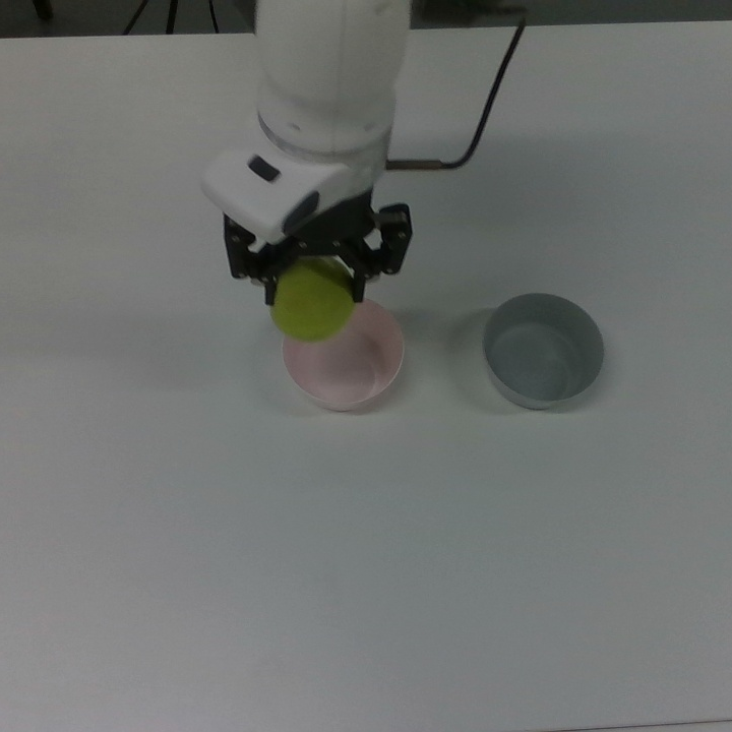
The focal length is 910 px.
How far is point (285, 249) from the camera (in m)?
0.69
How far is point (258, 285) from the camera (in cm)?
73.9
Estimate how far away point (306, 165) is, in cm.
55.9
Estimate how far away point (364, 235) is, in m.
0.68
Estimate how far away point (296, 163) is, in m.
0.56
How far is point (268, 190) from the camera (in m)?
0.56
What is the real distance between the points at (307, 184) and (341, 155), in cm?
2.7
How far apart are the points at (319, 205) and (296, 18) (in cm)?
13.3
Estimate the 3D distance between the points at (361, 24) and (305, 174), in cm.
11.1
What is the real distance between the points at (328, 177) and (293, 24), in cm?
10.6
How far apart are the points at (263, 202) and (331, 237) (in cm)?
9.1
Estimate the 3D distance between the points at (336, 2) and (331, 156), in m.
0.11
